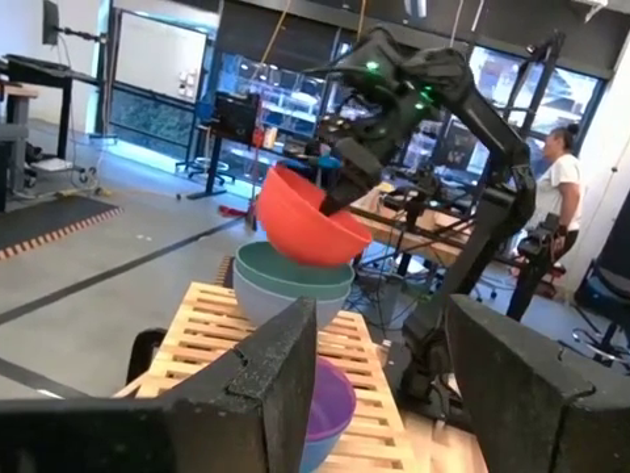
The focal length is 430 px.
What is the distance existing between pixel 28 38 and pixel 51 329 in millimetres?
2946

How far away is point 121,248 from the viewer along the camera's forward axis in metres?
3.133

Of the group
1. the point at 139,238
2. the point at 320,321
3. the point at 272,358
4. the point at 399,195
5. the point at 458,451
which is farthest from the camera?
the point at 139,238

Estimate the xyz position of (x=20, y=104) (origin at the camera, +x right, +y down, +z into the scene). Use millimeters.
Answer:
(-2311, -1036, 3484)

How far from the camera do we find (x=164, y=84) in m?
5.325

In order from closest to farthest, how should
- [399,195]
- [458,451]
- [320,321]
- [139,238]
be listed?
[320,321], [458,451], [399,195], [139,238]

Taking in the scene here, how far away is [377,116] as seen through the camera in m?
0.559

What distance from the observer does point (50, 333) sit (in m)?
2.067

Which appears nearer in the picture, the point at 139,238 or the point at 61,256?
the point at 61,256

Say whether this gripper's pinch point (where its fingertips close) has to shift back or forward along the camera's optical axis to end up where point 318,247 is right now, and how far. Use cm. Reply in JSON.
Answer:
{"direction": "forward", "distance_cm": 38.5}

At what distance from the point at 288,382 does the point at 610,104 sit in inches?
233.99

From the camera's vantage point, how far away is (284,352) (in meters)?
0.072

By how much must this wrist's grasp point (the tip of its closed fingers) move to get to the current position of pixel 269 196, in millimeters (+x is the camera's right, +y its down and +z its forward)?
(-70, -67, 400)

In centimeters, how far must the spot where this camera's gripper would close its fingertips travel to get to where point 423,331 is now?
64.7

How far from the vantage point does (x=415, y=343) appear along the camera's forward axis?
722 millimetres

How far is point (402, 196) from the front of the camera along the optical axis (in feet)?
7.364

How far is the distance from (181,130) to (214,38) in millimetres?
1164

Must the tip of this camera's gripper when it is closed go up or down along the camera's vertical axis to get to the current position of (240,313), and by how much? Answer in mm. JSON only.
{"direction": "down", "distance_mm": 81}

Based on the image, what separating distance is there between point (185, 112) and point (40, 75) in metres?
1.904

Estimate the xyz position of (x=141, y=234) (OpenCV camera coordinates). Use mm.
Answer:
(-1384, -14, 3489)

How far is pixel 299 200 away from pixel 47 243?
9.897 feet

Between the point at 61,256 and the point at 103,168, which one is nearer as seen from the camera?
the point at 61,256

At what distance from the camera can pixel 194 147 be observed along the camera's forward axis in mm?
5359

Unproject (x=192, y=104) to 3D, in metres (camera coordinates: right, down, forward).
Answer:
(-1.489, -1.607, 5.298)

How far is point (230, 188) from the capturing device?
521.4 centimetres

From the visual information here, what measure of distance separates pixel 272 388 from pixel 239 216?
4629 millimetres

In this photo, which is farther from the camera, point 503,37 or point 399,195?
point 503,37
